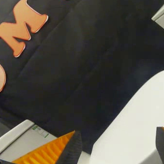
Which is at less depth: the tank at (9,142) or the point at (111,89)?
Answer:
the tank at (9,142)
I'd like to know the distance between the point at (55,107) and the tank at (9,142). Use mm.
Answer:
approx. 696 mm
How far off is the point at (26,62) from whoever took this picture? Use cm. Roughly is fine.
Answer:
approx. 108 cm
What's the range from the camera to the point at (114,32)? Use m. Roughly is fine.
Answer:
approx. 0.97 m
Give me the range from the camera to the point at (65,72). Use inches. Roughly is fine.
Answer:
approx. 42 in
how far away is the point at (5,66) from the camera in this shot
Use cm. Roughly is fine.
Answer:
approx. 111 cm
